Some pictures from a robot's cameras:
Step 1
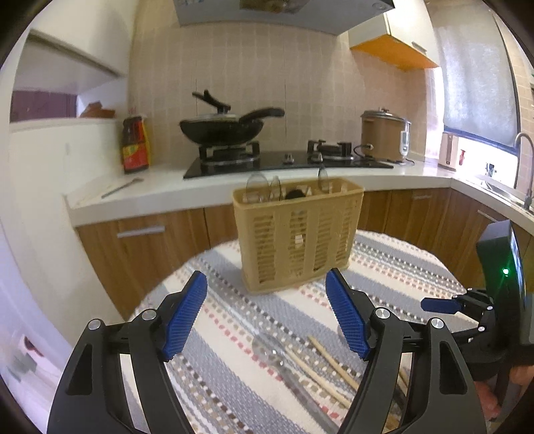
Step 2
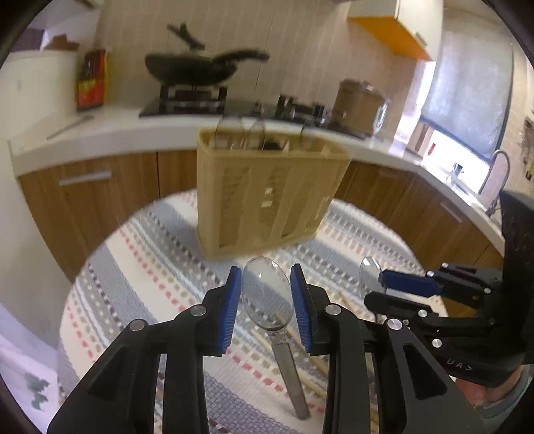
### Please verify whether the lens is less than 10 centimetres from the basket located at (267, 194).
no

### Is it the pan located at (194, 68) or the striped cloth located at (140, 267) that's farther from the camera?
Of the pair the pan located at (194, 68) and the striped cloth located at (140, 267), the one farther out is the pan.

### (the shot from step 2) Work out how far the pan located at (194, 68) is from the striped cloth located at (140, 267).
The direct distance between the pan located at (194, 68) and the striped cloth located at (140, 267) works out to 49.7 centimetres.

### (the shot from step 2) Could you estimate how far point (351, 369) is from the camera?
Seen from the camera, point (351, 369) lies at a depth of 4.8 centimetres.

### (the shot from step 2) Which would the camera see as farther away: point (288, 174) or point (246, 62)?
Looking at point (288, 174) and point (246, 62), the one further back is point (246, 62).

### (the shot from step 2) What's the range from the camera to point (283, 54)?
In camera coordinates, point (283, 54) has a depth of 75.9 centimetres.

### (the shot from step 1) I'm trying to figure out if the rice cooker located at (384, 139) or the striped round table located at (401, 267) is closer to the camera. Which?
Of the rice cooker located at (384, 139) and the striped round table located at (401, 267), the one in front from the camera's view is the striped round table.

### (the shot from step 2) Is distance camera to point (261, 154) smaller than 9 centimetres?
no

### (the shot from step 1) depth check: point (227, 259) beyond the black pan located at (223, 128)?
no

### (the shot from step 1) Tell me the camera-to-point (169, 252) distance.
Looking through the camera, point (169, 252) is about 49.0 centimetres away.

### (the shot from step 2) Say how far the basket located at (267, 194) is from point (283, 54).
Measured point to point, the basket located at (267, 194) and point (283, 54) are 96.3 centimetres apart.

